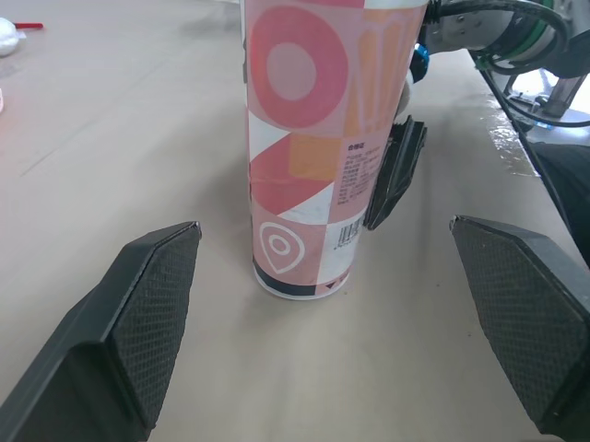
Along the camera's viewing axis, the tube seen at (323,157) is 13 centimetres out.
Between the surface at (485,187) and the surface at (300,302), the object deeper in the scene is the surface at (485,187).
As the crow flies, the surface at (300,302) to the tube seen at (323,157) is 9 centimetres.
From the viewpoint of this photo, the surface at (437,95) is 42 centimetres away.
Of the surface at (324,37) and the surface at (276,377), the more remote from the camera is the surface at (276,377).
From where the picture was taken, the surface at (416,388) is about 16 centimetres away.
Seen from the camera, the surface at (135,323) lies at a depth of 6 centimetres.
